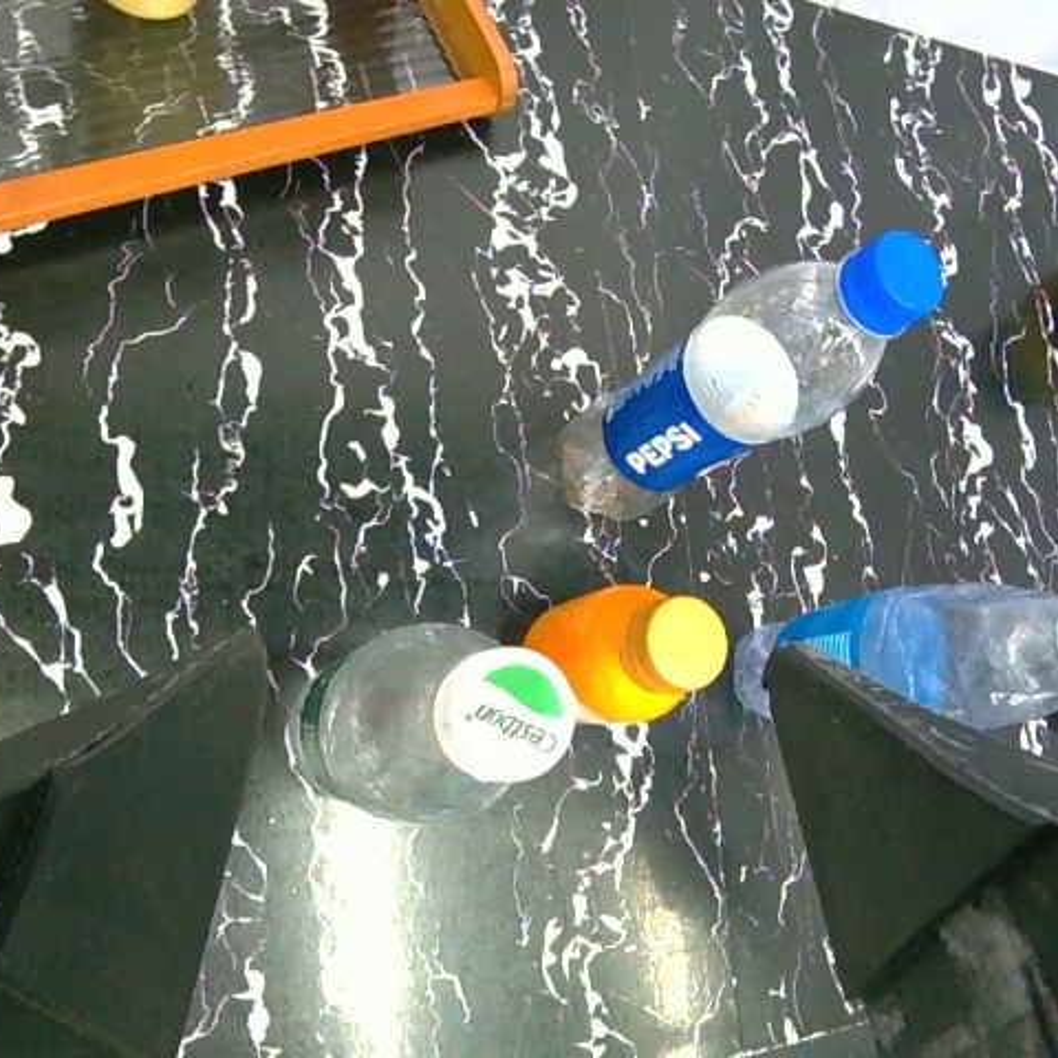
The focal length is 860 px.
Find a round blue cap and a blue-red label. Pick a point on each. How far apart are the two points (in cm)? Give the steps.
Round blue cap: at (891, 276), depth ≈ 27.5 cm
Blue-red label: at (660, 441), depth ≈ 38.1 cm
Offset across the image ≈ 7.2 cm
Depth offset = 38.1 − 27.5 = 10.6 cm
Straight-line distance = √(offset across the image² + depth offset²) = √(7.2² + 10.6²) = 12.8 cm
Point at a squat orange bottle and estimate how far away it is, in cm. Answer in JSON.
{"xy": [635, 649], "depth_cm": 35.2}
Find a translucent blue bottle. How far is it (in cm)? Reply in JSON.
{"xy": [995, 655], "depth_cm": 34.0}
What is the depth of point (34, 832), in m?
0.077
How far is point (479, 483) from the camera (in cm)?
46.3
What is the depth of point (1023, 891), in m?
0.075
